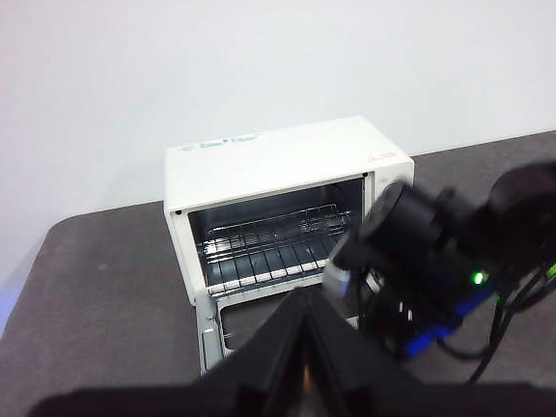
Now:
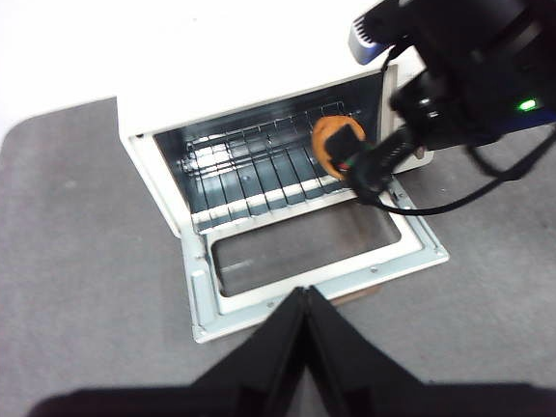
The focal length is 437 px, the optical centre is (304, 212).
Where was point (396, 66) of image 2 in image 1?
[373, 172]
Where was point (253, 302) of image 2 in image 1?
hidden
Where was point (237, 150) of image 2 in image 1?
[249, 240]
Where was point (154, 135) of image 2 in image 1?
[189, 213]
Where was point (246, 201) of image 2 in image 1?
[255, 277]
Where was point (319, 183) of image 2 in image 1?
[316, 265]
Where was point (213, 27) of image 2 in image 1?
[240, 144]
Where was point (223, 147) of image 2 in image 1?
[237, 237]
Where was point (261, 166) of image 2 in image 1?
[268, 252]
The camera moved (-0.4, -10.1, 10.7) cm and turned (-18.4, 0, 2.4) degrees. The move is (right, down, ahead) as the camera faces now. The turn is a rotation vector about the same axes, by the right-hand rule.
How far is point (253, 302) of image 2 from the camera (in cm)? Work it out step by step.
Match in image 1: hidden, so can't triangulate
Depth by eye ≈ 47.5 cm
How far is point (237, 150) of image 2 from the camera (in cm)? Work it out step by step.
Match in image 1: (249, 240)
Lens distortion: small
With the camera's turn undone = (249, 240) rotated by (18.4, 0, -2.4) degrees = (246, 100)
Parallax in y = 100 − 150 = -50 px
Pixels from centre = 100 − 212 = -112 px
Depth = (focal length × move down − pixels from centre × move ahead) ÷ parallax = (437 × (-10.1) − (-112) × 10.7) ÷ (-50) = (-4413.7 − (-1198.4)) ÷ (-50) = -3215.3 ÷ (-50) = 64.3 cm
